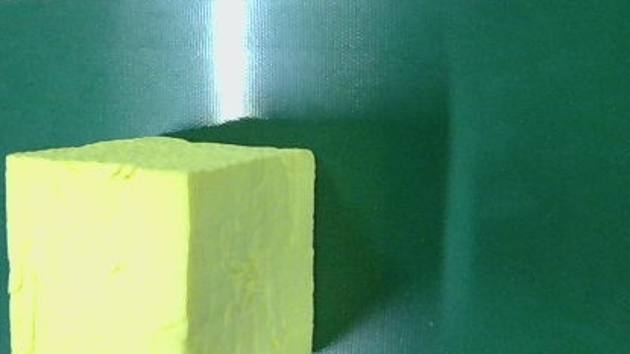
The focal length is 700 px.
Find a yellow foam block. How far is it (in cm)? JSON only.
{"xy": [161, 284], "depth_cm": 15.8}
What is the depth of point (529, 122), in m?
0.173
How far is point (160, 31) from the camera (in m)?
0.226
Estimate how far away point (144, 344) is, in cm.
16.1
